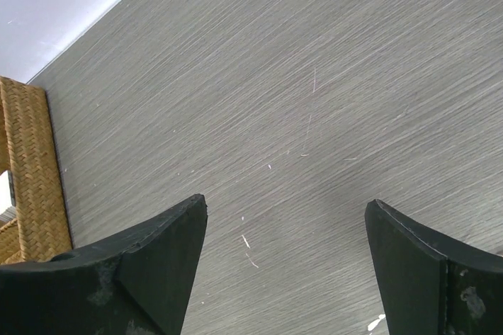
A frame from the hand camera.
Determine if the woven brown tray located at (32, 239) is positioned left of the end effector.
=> Yes
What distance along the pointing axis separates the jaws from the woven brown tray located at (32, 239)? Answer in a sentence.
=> Only counting the approach direction, the woven brown tray located at (32, 239) is forward of the fingertip plane by 3.8 in.
